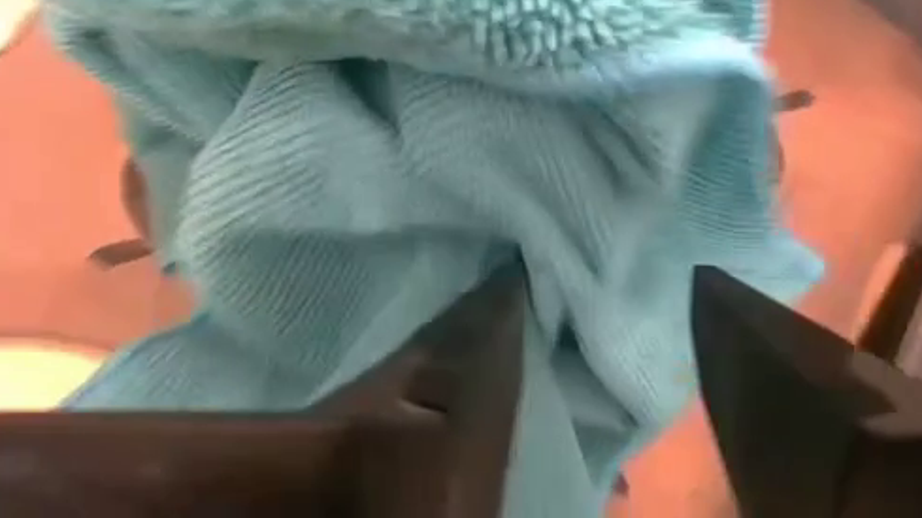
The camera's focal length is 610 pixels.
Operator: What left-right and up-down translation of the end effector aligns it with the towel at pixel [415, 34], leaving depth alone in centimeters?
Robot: 3.2 left, then 4.4 up
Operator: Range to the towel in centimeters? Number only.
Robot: 9.6
